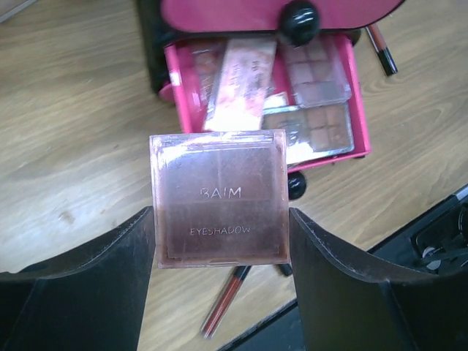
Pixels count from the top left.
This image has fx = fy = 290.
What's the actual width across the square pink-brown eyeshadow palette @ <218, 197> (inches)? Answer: Roughly 2.6in.
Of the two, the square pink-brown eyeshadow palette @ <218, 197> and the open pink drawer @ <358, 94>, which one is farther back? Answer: I'd go with the open pink drawer.
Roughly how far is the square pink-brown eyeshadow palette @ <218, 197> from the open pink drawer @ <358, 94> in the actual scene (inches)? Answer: The distance is about 8.0in.
